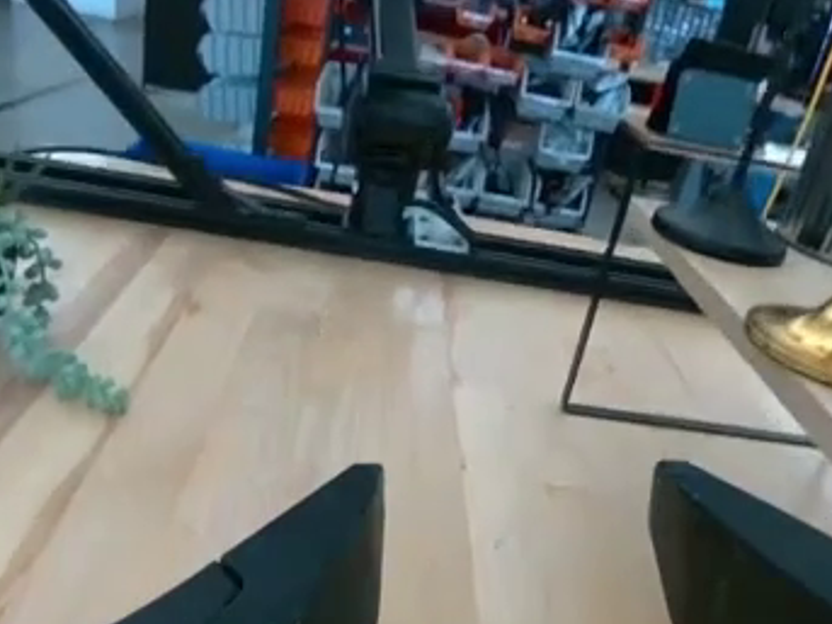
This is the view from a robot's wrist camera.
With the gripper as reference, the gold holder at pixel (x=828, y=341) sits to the right.
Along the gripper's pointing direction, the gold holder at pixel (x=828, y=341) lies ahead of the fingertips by sixteen centimetres.
